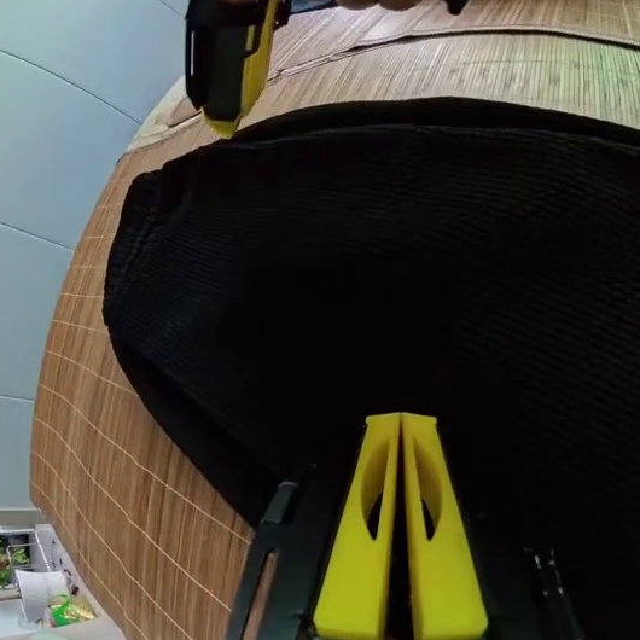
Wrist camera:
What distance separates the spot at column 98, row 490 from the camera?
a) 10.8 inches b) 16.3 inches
b
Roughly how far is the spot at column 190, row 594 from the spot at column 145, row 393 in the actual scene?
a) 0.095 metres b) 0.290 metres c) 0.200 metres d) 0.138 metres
c
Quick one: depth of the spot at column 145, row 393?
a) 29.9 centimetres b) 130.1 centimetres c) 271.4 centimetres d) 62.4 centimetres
a
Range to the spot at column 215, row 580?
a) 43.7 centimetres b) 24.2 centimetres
b
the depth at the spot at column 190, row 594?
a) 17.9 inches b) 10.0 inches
b
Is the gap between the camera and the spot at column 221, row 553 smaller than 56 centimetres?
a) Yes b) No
a
